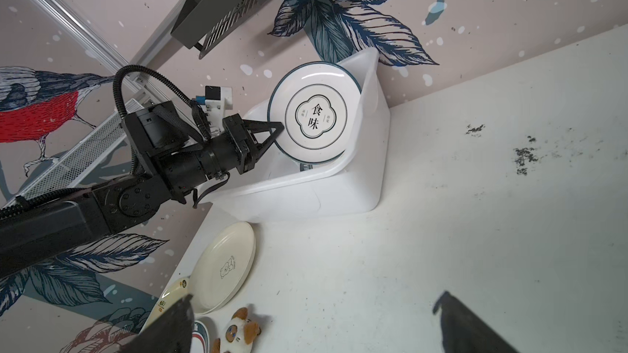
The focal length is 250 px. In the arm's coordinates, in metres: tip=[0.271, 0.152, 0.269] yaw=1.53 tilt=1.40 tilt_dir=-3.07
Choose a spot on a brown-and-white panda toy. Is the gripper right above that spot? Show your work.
Brown-and-white panda toy: at (235, 340)
Spot straight below the gripper: below the image
Gap right in the image ~ -0.293 m
Gap up in the image ~ 0.104 m
Image right, in the arm's axes = (cos(yaw), sin(yaw)) = (cos(1.53), sin(1.53)) = (0.041, 0.999)
Image up, in the arm's axes = (-sin(yaw), cos(yaw)) = (-0.999, 0.041)
Move = gap right * image right + gap up * image up = -0.293 * (0.041, 0.999) + 0.104 * (-0.999, 0.041) = (-0.116, -0.288) m
New position = tip + move = (0.271, 0.152) + (-0.116, -0.288) = (0.155, -0.136) m
Distance to move = sqrt((-0.116)**2 + (-0.288)**2) = 0.310 m
Lined up (within 0.02 m)? 0.310 >= 0.02, so no
